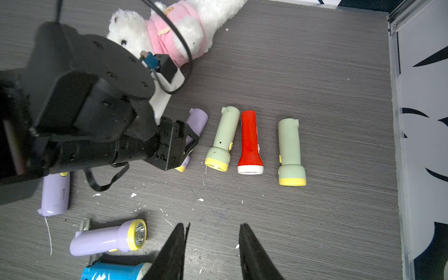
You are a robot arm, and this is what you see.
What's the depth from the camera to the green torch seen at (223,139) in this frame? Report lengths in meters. 0.293m
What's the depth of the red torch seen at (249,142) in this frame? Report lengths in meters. 0.290m
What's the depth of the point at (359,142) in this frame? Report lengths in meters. 0.322m
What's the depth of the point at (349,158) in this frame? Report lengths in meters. 0.316m
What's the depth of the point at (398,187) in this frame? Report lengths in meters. 0.301m
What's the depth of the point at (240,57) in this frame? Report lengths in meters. 0.377m
